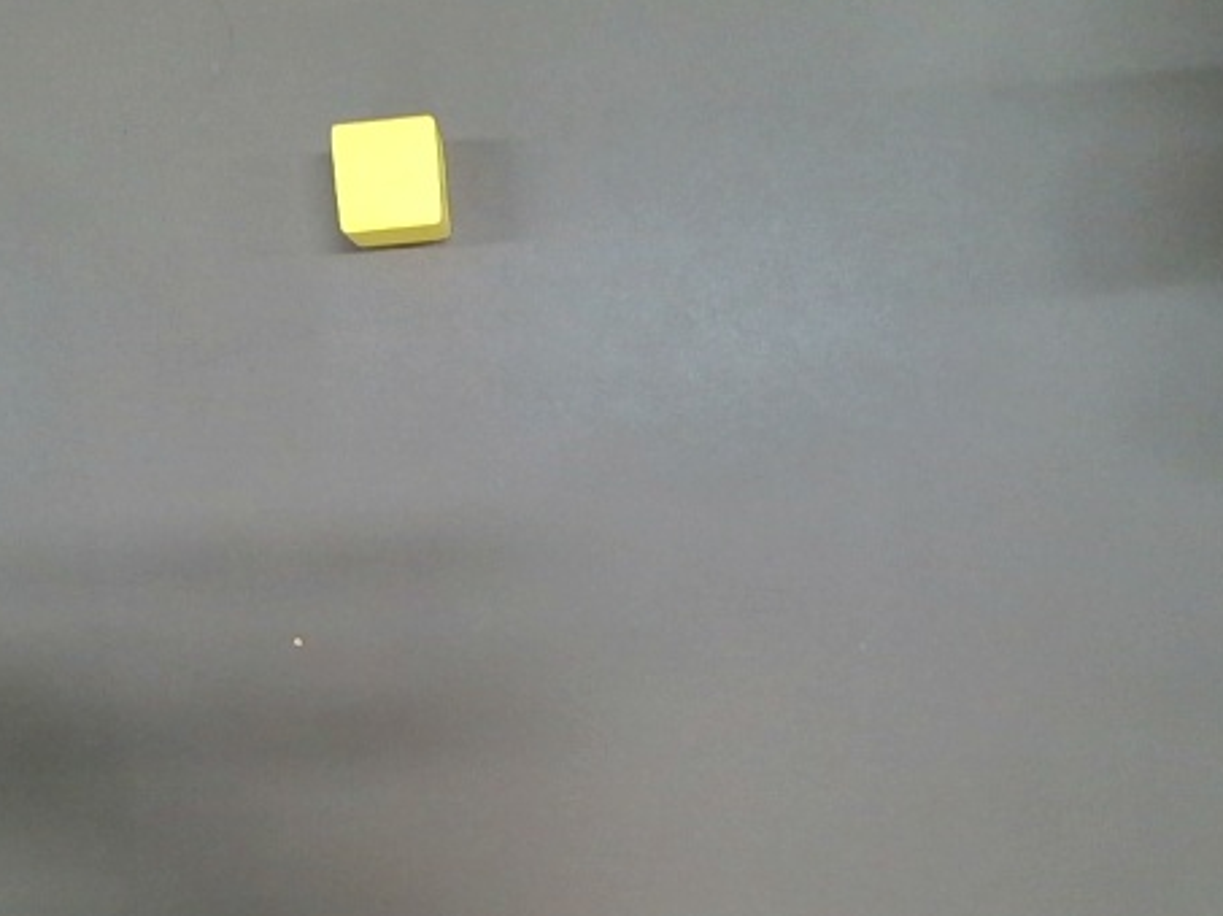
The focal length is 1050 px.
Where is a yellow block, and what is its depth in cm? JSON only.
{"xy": [387, 163], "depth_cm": 48.9}
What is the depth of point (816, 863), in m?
0.598
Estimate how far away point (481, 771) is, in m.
0.595
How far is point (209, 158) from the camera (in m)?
0.541
